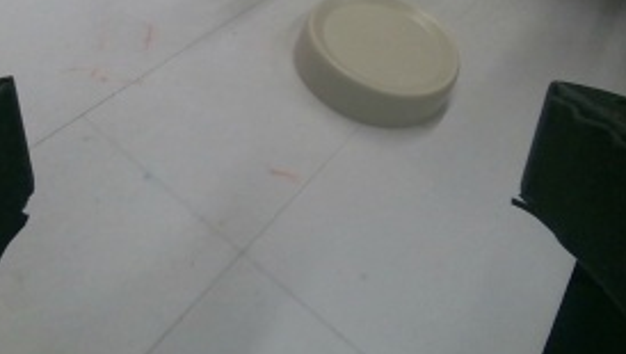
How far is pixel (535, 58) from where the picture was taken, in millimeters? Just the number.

320

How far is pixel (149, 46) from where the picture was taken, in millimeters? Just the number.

239

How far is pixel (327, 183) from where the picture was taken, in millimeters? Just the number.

222

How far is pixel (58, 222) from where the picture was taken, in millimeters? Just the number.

176

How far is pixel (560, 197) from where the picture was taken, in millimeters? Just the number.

87

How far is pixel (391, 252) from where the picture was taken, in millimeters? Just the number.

210

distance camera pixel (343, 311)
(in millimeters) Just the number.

190

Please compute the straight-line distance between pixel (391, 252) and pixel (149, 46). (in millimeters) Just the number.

152

